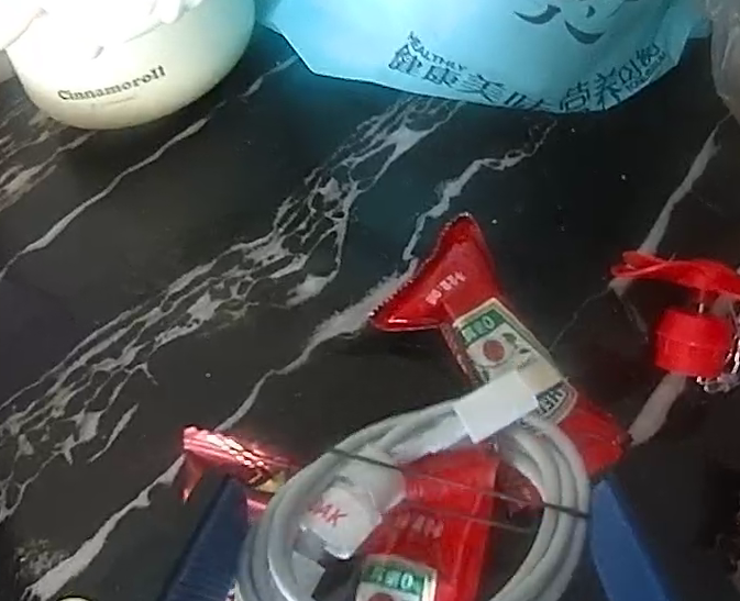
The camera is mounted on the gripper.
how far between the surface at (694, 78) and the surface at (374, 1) 0.131 m.
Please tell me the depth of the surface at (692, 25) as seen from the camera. 0.214 m.
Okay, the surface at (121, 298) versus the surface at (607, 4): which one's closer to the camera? The surface at (607, 4).
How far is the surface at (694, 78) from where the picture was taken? 0.236 m.
